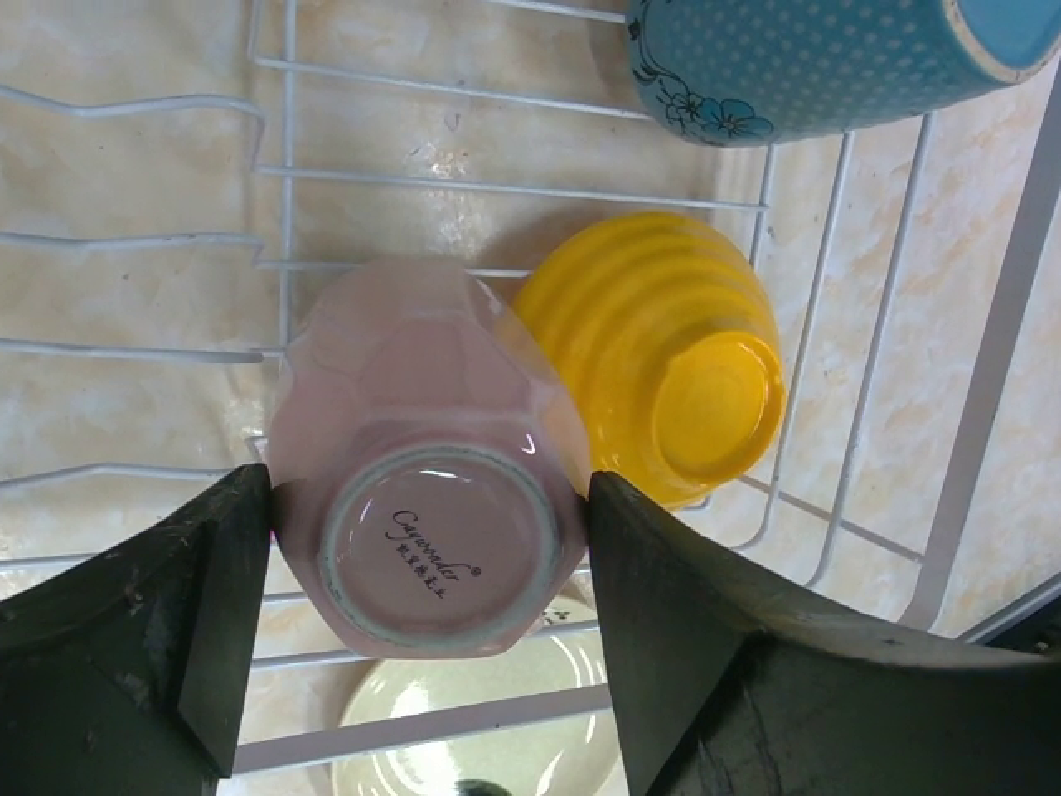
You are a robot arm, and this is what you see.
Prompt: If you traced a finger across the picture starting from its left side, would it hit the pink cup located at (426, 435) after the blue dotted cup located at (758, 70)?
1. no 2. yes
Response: 1. no

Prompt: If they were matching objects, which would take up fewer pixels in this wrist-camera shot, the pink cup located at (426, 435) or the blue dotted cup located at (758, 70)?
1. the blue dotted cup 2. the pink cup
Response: 1. the blue dotted cup

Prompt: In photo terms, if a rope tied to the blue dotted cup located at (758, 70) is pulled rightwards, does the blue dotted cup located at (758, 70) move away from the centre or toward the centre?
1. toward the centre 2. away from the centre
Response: 2. away from the centre

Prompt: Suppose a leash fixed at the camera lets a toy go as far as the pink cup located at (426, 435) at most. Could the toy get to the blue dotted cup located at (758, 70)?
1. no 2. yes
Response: 1. no

